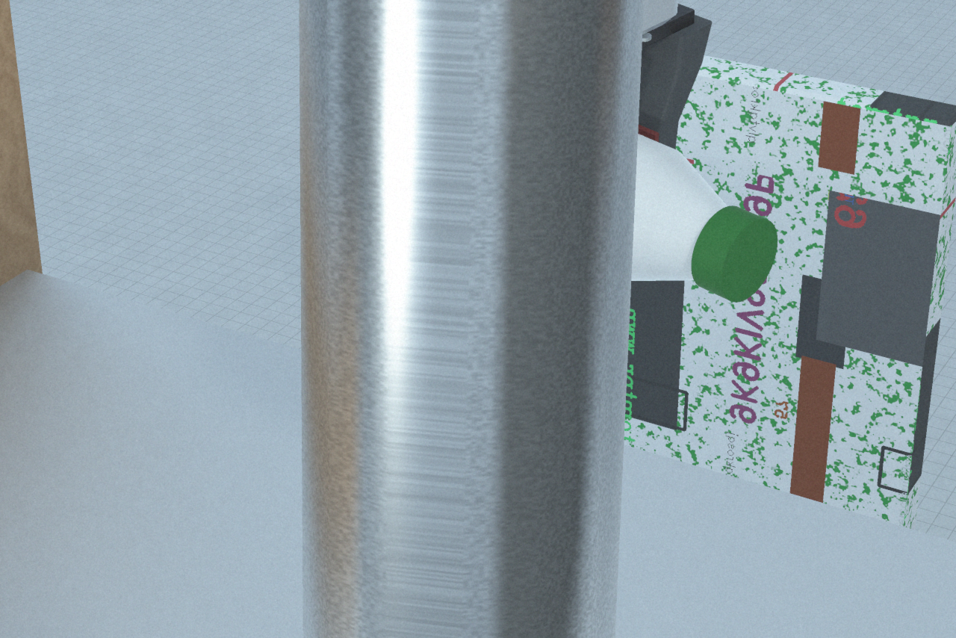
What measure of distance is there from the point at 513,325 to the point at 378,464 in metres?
0.034

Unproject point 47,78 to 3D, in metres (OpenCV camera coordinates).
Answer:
(-0.796, -0.445, 3.768)

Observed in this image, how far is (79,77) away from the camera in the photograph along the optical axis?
3771 mm

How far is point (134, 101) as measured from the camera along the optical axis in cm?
367.2

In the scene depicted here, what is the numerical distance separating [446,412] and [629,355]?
1.776m

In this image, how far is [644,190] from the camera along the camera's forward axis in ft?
2.260

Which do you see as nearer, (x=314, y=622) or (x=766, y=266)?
(x=314, y=622)

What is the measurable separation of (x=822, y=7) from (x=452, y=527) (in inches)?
151.55

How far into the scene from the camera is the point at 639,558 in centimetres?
92.1

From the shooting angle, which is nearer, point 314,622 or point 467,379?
point 467,379

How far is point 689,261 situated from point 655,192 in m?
0.026

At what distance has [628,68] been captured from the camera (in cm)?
33.9

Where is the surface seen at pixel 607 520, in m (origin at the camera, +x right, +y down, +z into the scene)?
(0.023, 0.036, 0.363)

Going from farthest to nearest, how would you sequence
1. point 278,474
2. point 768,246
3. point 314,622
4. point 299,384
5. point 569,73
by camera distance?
point 299,384 → point 278,474 → point 768,246 → point 314,622 → point 569,73

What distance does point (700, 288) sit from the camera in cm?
202.8

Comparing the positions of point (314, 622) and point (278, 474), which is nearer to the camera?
point (314, 622)

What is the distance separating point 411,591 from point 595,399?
4.6 cm

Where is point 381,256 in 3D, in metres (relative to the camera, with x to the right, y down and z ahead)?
(-0.016, -0.010, 0.334)

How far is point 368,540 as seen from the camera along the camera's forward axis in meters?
0.351

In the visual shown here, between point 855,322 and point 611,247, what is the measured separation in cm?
164.7

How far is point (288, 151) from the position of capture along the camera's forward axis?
3.481 metres

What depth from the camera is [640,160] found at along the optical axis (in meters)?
0.694

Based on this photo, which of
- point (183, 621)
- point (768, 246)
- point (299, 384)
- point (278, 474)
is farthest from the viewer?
point (299, 384)
